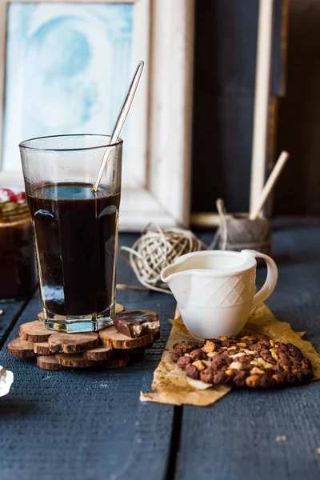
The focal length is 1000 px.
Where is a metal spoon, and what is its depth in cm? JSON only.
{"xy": [121, 119], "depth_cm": 77.4}
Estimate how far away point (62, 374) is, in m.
0.757
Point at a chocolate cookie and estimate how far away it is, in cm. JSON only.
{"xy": [243, 362], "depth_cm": 73.9}
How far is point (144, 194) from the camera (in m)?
1.151
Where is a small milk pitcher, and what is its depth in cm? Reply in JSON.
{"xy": [218, 290], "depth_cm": 77.8}
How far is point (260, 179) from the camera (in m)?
1.164
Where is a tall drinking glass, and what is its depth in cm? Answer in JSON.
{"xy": [74, 226], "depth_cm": 77.5}
